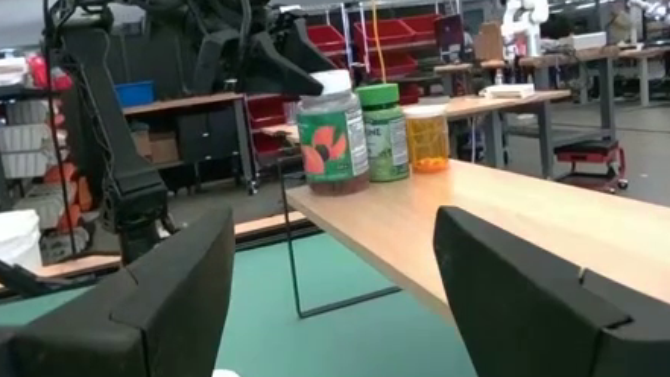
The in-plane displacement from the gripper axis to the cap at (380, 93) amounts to 82 mm right and 72 mm down.
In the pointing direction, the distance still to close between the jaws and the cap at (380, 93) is 378 mm.
